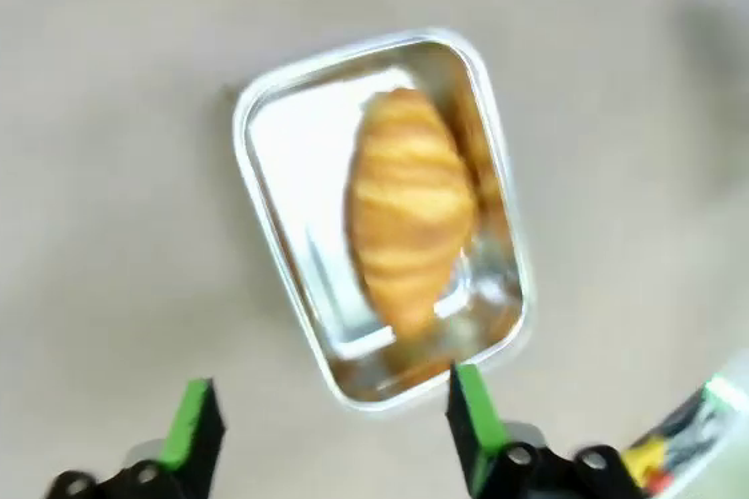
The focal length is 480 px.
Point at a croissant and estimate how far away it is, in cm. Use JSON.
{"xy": [409, 200], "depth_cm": 24.1}
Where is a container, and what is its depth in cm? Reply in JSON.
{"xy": [297, 120], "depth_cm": 26.1}
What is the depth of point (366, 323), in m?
0.30
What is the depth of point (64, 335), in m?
0.26
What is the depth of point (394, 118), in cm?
24.4
